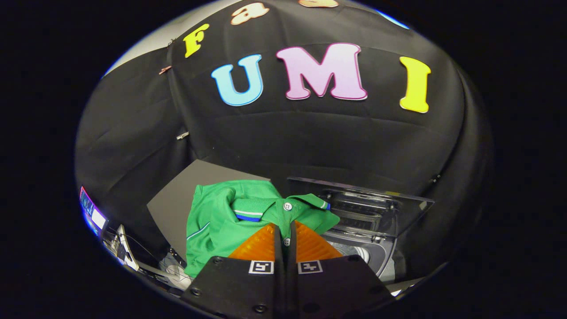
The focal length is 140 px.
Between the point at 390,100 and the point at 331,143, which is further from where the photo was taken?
the point at 331,143

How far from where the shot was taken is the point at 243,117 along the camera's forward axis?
2.517 feet

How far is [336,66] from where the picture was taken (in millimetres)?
429

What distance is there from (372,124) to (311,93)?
0.321 m

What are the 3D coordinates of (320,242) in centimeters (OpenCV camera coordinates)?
(2.7, 7.5, 9.7)

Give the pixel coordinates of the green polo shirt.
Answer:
(221,216)

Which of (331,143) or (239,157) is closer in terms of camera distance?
(331,143)

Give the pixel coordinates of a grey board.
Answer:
(177, 204)

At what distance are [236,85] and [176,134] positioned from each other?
0.697m

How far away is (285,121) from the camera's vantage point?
70.4cm

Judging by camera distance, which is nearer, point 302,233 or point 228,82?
point 302,233

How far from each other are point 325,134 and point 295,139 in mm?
167

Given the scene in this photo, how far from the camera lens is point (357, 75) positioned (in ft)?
1.388

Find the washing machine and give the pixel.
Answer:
[376, 252]

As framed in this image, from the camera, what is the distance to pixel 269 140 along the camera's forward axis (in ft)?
2.694

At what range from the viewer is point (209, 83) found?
66.2 cm

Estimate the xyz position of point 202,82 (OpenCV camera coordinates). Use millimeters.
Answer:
(-562, -603, 661)

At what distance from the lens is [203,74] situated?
0.617 m

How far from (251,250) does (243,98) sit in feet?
2.608

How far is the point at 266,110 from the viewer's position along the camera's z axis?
696 millimetres
